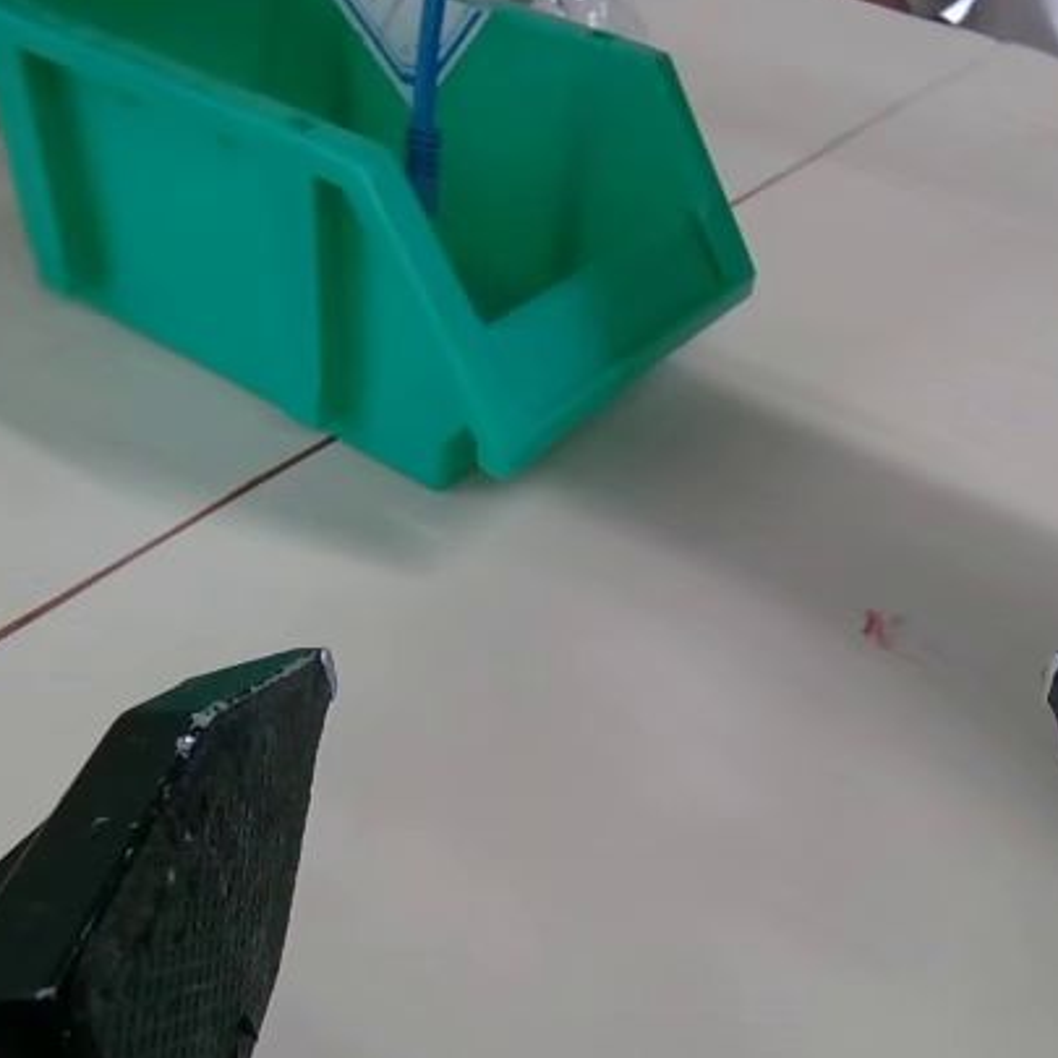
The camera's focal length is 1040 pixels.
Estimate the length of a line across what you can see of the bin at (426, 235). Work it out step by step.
True span ≈ 18.0 cm
Edge pixels: (27, 235), (740, 235)
Span in pixels = 740 − 27 = 713 px
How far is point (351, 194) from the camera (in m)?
0.193
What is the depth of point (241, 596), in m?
0.210
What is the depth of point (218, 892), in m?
0.073
